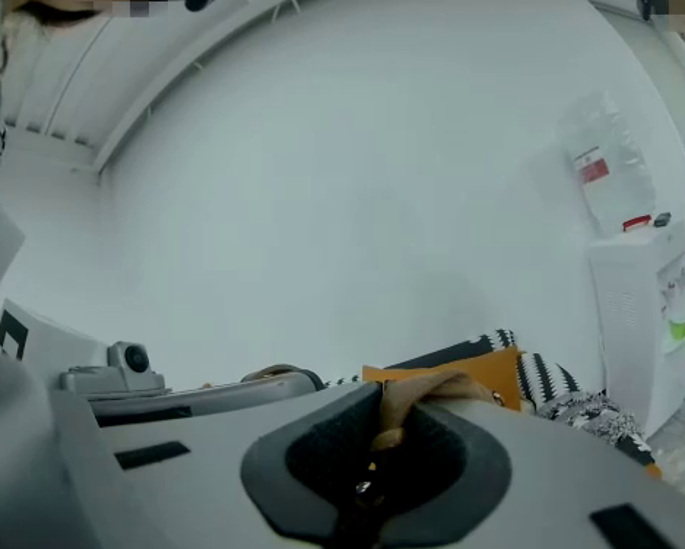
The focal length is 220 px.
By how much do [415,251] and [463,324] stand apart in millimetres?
358

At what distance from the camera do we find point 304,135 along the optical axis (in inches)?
37.21

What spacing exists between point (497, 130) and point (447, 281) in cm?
67.9

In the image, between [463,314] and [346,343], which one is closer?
[463,314]

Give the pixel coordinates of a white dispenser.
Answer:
(649,307)

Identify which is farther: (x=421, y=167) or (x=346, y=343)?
(x=346, y=343)

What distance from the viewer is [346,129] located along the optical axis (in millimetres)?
880

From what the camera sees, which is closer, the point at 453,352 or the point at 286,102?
the point at 453,352

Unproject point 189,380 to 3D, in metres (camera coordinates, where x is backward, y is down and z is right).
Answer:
(-1.327, 0.713, -1.080)

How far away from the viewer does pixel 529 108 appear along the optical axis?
60.9 cm

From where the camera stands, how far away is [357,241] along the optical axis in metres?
0.90

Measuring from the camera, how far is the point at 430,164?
782mm

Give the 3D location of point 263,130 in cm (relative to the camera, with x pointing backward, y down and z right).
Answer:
(-101.5, -73.1, -42.6)

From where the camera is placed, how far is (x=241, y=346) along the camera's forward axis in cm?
114.5

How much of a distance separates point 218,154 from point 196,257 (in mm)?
596

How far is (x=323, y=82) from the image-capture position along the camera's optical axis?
0.90 metres

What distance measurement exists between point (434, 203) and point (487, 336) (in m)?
0.57

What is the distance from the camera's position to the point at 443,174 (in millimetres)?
768
